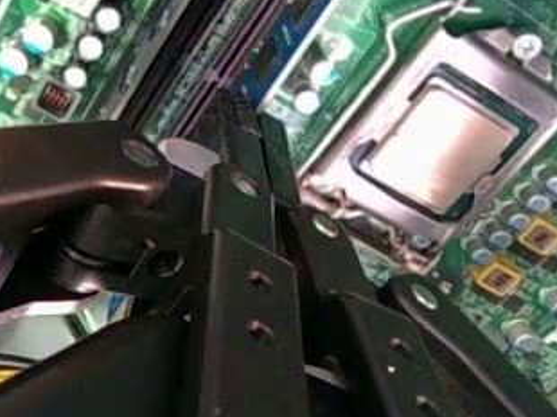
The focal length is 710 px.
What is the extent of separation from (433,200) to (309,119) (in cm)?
4.3

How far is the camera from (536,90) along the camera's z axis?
0.193m

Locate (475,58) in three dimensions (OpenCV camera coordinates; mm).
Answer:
(50, -38, 188)

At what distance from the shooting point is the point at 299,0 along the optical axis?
17.8cm

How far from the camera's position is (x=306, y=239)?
0.416 ft

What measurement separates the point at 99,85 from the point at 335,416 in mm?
118

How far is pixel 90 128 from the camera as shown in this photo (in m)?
0.116

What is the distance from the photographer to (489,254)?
0.718ft

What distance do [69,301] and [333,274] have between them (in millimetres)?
43

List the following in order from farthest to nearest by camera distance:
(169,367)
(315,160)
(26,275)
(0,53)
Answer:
(315,160)
(0,53)
(26,275)
(169,367)

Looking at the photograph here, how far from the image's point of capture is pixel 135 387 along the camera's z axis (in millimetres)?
78

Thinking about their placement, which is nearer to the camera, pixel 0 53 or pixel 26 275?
pixel 26 275

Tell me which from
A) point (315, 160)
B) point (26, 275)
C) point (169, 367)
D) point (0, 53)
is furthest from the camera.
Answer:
point (315, 160)

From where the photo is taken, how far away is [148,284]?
112mm

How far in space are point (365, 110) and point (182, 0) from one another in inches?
2.30

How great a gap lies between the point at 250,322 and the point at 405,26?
120 mm

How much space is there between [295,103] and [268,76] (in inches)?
0.48

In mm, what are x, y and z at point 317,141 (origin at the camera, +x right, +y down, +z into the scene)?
(10, -19, 202)

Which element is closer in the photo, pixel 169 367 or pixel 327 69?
pixel 169 367

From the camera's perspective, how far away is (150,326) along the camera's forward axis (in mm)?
89

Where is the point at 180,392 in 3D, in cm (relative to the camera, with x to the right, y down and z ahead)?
(-1.1, 2.0, 7.9)

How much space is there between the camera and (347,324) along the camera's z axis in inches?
4.02

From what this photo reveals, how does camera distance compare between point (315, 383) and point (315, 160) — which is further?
point (315, 160)
